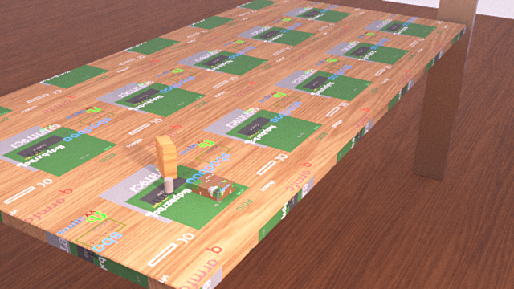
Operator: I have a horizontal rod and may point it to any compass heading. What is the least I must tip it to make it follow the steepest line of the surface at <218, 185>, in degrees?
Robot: 0
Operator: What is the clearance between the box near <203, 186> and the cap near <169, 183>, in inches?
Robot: 1.3
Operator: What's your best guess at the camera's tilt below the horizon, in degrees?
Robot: 27
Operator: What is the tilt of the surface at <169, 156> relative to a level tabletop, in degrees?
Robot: 90
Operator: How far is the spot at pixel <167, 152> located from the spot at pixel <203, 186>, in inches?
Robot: 3.8
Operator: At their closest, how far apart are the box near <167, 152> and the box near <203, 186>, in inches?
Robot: 2.1
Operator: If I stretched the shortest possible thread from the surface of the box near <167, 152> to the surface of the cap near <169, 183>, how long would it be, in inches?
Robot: 1.1
